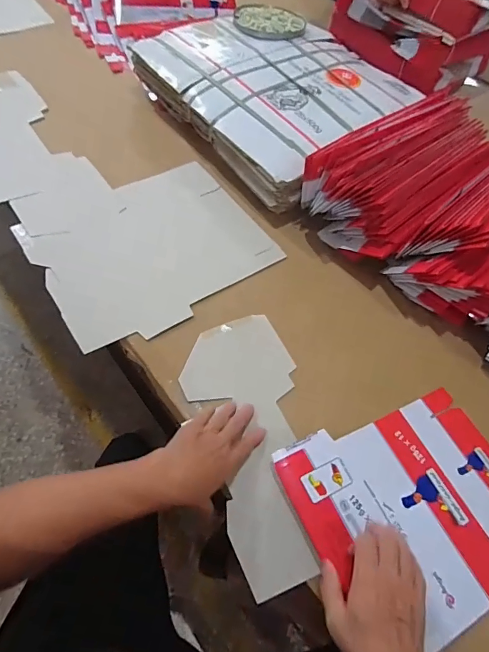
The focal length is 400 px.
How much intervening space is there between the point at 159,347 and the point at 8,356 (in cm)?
97.1

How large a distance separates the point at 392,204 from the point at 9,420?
3.782ft

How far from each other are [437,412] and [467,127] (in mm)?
545

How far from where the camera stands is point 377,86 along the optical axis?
33.20 inches

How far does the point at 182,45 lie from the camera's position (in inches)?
33.52

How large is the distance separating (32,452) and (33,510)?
3.075 ft

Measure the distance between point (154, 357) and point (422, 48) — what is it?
933mm

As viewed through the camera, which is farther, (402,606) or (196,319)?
(196,319)

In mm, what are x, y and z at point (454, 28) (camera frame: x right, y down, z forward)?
(462, -655, 888)

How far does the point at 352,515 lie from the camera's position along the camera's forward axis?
481 mm

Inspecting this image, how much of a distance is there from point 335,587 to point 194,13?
1353mm

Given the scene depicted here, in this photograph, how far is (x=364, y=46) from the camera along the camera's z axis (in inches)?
41.09

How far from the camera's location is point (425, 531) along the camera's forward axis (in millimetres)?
492

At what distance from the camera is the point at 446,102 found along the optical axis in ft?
2.490

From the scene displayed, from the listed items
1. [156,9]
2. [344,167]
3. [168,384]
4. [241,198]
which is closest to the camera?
[168,384]

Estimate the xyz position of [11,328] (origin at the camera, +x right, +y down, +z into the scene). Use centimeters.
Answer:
(-78.5, 0.8, 136.2)

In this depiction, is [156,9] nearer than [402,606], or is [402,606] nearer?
[402,606]

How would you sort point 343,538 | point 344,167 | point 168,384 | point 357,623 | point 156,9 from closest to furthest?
point 357,623 < point 343,538 < point 168,384 < point 344,167 < point 156,9

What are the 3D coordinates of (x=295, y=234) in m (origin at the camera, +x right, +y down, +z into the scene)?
(0.096, -0.172, 0.761)

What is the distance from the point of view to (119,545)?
0.553 m

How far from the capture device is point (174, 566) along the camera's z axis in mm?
1012

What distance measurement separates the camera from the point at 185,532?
1049mm
